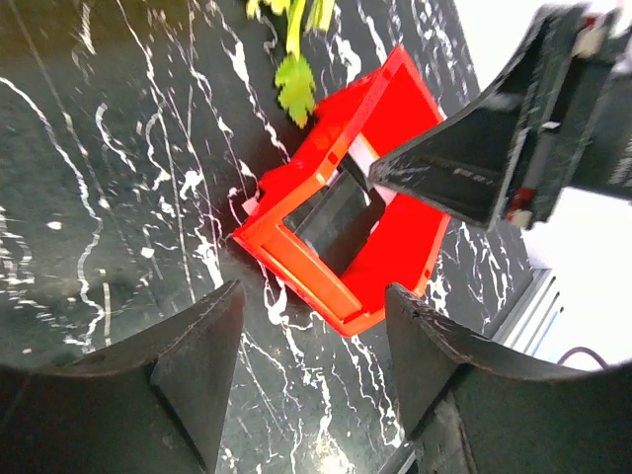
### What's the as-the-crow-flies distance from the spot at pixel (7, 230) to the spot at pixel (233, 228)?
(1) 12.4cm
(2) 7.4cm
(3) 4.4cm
1

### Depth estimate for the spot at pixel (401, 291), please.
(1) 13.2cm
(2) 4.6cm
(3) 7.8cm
1

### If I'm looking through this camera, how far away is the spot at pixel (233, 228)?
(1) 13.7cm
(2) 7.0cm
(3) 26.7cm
3

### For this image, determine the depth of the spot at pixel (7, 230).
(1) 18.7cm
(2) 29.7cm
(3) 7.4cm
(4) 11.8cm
1

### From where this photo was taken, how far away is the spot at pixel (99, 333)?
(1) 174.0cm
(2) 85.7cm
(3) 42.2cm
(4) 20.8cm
4

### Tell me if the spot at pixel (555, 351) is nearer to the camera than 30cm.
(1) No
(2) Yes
1

